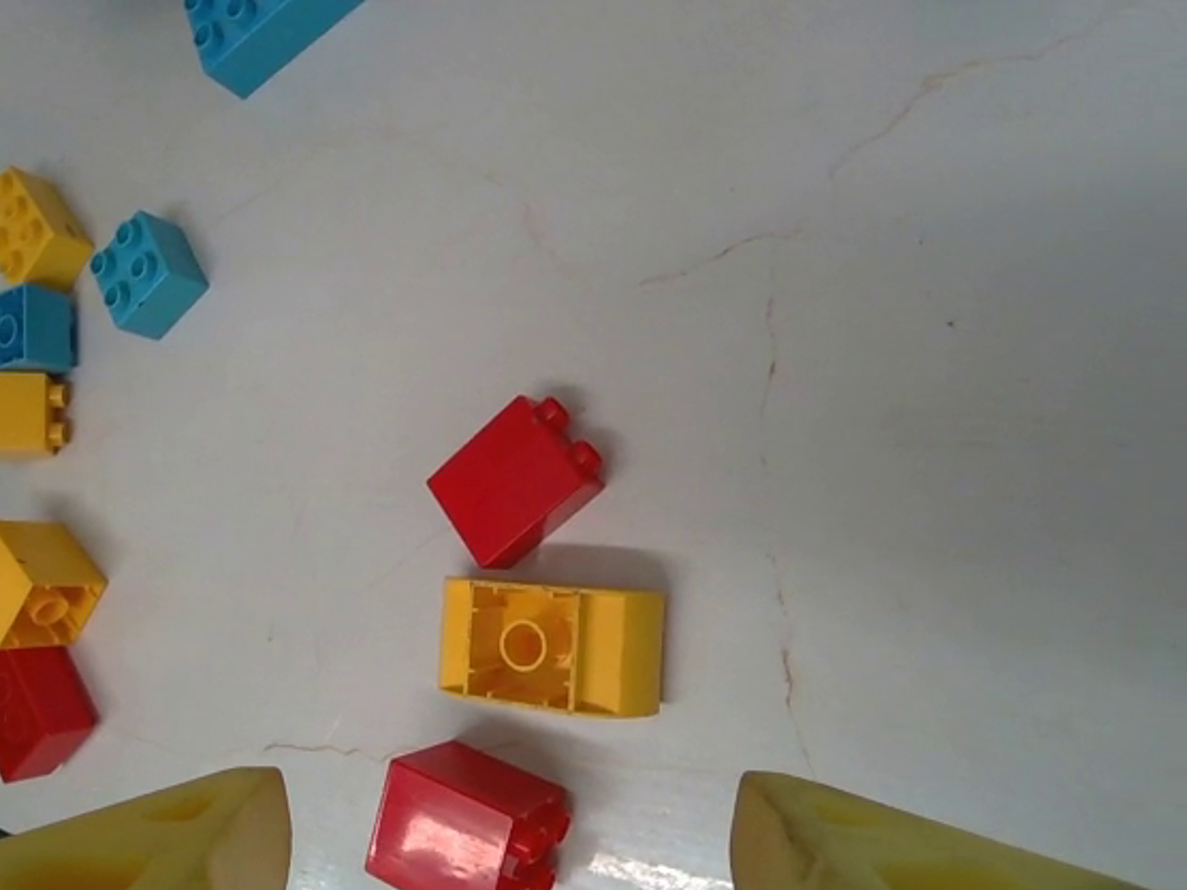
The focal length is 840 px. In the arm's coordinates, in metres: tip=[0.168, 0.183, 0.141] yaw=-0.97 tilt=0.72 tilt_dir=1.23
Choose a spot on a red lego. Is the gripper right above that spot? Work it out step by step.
Red lego: pixel (460, 835)
Where the gripper would land: (749, 694)
Error right in the picture ≈ -0.066 m
Error up in the picture ≈ -0.036 m
Picture right, in the arm's axes = (cos(yaw), sin(yaw)) = (cos(-0.97), sin(-0.97)) = (0.565, -0.825)
Picture up, in the arm's axes = (-sin(yaw), cos(yaw)) = (0.825, 0.565)
Move = error right · picture right + error up · picture up = -0.066 · (0.565, -0.825) + (-0.036) · (0.825, 0.565) = (-0.067, 0.034) m
Target = tip + move = (0.168, 0.183) + (-0.067, 0.034) = (0.101, 0.217) m
Length of the move = √((-0.067)² + 0.034²) = 0.075 m
Lined up (within 0.02 m)? 0.075 ≥ 0.02, so no
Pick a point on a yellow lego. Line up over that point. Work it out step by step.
Yellow lego: pixel (556, 643)
Where the gripper would land: (749, 694)
Error right in the picture ≈ -0.045 m
Error up in the picture ≈ 0.012 m
Picture right, in the arm's axes = (cos(yaw), sin(yaw)) = (cos(-0.97), sin(-0.97)) = (0.565, -0.825)
Picture up, in the arm's axes = (-sin(yaw), cos(yaw)) = (0.825, 0.565)
Move = error right · picture right + error up · picture up = -0.045 · (0.565, -0.825) + 0.012 · (0.825, 0.565) = (-0.016, 0.044) m
Target = tip + move = (0.168, 0.183) + (-0.016, 0.044) = (0.152, 0.227) m
Length of the move = √((-0.016)² + 0.044²) = 0.047 m
Already lined up (within 0.02 m)? 0.047 ≥ 0.02, so no
